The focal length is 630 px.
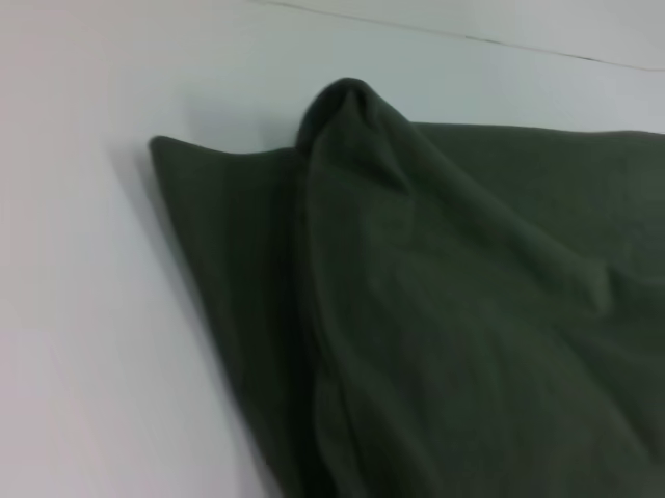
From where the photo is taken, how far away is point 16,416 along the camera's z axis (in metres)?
0.180

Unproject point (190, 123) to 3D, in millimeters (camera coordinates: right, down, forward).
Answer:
(-59, -56, 276)

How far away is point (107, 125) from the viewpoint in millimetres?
257

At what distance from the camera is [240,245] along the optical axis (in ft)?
0.796

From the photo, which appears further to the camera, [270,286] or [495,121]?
[495,121]

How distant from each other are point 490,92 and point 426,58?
0.158 ft

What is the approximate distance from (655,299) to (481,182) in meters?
0.110

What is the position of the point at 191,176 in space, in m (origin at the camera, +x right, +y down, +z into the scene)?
(-0.053, -0.030, 0.250)

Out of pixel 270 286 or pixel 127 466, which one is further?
pixel 270 286

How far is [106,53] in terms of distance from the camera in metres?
0.279

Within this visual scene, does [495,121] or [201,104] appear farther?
[495,121]

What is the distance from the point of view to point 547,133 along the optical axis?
40.7 centimetres

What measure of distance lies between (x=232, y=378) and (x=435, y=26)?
0.310 metres

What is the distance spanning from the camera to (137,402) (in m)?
0.197

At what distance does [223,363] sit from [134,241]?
2.23 inches

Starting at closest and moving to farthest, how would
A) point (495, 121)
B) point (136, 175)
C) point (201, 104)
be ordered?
point (136, 175) → point (201, 104) → point (495, 121)

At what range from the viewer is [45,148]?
0.779ft

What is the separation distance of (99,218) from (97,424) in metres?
0.078

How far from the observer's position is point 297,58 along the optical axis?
1.113 feet

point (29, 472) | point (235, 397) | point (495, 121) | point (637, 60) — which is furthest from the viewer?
point (637, 60)

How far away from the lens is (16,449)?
0.576ft

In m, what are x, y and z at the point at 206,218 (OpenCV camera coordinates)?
(-0.046, -0.013, 0.243)

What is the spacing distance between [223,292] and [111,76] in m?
0.114
